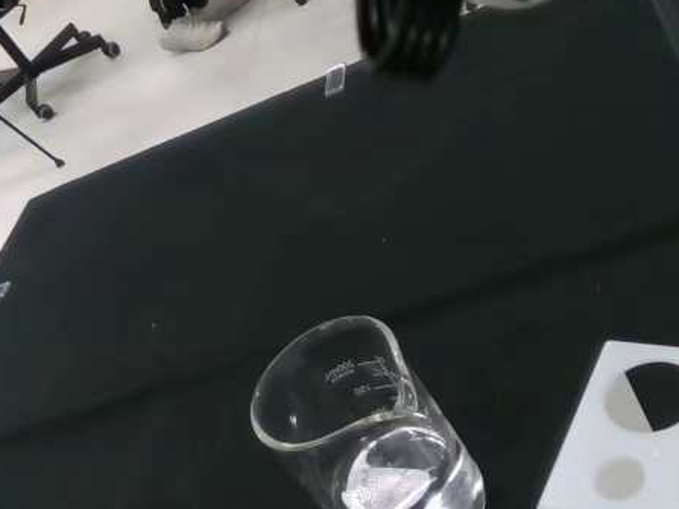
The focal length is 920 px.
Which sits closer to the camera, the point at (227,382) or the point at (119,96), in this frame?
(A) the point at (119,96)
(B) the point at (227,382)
(B)
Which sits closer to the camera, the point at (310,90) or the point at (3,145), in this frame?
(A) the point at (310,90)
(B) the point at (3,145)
(A)
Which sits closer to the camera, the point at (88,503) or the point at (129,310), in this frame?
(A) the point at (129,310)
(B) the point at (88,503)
(B)
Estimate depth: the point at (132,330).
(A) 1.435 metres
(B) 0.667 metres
(B)
